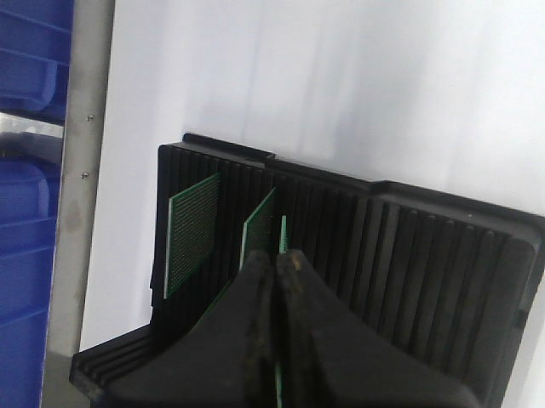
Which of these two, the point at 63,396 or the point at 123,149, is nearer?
the point at 123,149

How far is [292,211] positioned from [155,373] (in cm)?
20.7

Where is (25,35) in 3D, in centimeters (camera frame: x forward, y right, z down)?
(33.1, -19.4, -11.9)

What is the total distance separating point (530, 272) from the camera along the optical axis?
0.660ft

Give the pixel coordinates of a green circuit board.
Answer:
(282, 234)

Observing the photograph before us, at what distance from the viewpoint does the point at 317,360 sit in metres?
0.06

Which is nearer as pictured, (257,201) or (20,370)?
(257,201)

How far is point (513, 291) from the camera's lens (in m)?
0.20

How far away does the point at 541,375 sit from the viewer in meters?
0.23

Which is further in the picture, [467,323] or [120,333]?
[120,333]

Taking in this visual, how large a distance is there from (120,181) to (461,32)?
30.7 cm

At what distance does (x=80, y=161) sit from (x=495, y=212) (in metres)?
0.34

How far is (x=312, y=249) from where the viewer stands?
0.26 meters

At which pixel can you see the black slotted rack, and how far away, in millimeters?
(426, 254), 223 millimeters

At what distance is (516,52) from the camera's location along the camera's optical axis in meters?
0.23

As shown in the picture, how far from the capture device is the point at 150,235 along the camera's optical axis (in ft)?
1.26

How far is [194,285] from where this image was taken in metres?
0.32

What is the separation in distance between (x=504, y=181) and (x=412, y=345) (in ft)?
0.34

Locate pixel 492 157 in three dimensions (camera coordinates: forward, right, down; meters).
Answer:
(0.236, 0.123, -0.016)
